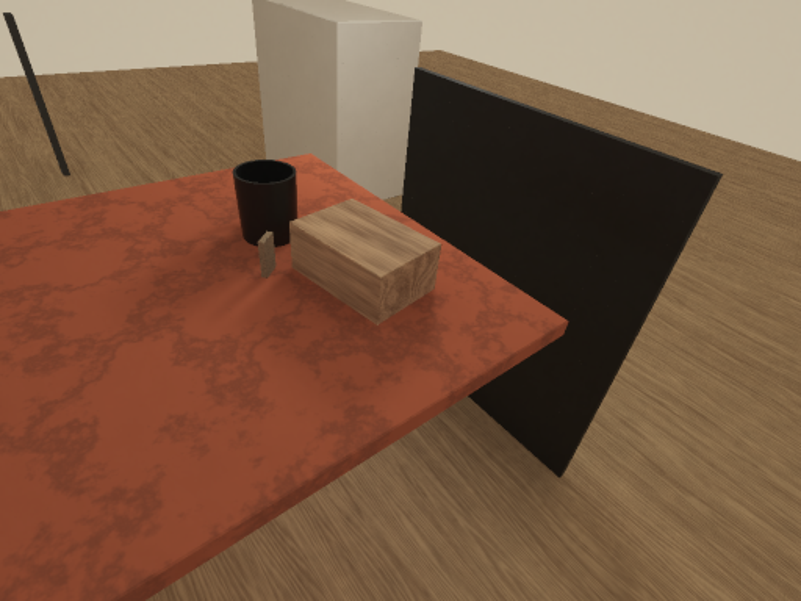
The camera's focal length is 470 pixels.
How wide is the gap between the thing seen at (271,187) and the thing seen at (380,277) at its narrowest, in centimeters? 5.9
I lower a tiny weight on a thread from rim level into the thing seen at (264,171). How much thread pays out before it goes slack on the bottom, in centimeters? 11.1
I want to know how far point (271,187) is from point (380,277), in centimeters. 25.3
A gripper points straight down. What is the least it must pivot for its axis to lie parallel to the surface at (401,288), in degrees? 0
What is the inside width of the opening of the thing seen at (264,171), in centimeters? 8.9
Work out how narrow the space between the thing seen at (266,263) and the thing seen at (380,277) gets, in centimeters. 2.5
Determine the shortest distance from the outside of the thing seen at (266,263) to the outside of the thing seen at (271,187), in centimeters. 5.3
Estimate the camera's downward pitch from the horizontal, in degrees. 38
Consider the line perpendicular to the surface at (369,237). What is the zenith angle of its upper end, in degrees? 0
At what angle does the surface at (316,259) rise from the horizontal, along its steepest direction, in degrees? 90
